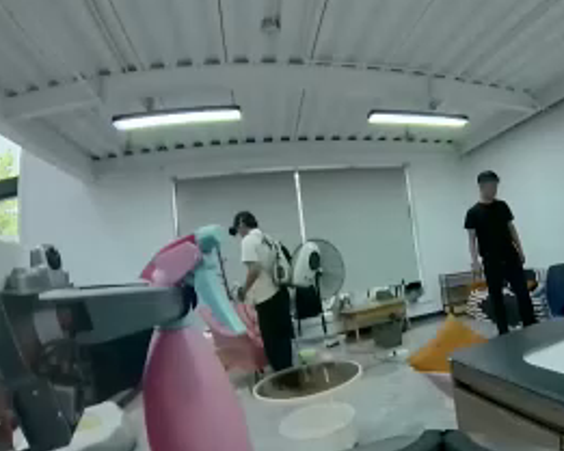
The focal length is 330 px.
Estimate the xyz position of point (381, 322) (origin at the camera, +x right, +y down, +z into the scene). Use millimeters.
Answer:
(1355, 1408, 4462)

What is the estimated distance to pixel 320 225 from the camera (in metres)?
4.974

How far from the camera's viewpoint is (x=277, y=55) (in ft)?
9.752

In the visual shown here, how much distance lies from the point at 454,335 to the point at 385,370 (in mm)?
1201

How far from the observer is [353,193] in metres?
4.991

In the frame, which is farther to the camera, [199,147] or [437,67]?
[199,147]

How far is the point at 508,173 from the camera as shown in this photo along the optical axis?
12.483ft

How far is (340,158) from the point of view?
5.001 m

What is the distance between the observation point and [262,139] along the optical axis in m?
4.956

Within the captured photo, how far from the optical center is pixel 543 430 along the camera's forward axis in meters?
0.393

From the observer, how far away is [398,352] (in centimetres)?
334.6

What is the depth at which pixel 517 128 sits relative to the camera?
3.587m

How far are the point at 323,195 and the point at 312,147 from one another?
0.728 meters

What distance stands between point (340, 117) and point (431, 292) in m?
3.031

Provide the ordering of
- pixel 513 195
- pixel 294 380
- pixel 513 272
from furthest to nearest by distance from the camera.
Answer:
1. pixel 513 195
2. pixel 513 272
3. pixel 294 380

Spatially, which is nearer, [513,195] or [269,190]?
[513,195]

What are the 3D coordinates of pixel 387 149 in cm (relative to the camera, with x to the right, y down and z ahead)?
(157.6, -122.9, 498.5)

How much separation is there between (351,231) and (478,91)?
270.3 centimetres

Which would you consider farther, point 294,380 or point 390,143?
point 390,143

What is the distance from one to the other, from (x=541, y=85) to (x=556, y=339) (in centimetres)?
376.1

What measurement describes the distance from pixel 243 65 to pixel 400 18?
1.472 metres

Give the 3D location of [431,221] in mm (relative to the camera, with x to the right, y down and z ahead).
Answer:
(2320, -111, 4870)

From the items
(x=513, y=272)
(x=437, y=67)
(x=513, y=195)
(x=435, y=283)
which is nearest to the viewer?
(x=513, y=272)
